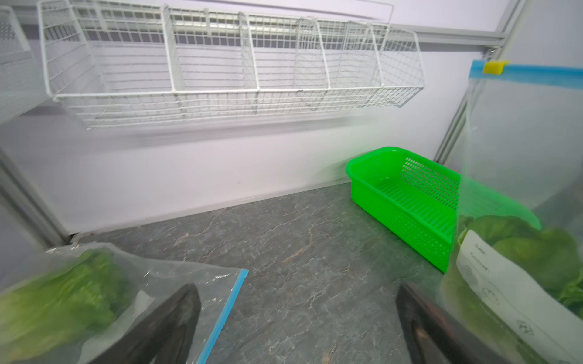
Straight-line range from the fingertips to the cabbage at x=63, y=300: 37.5 centimetres.
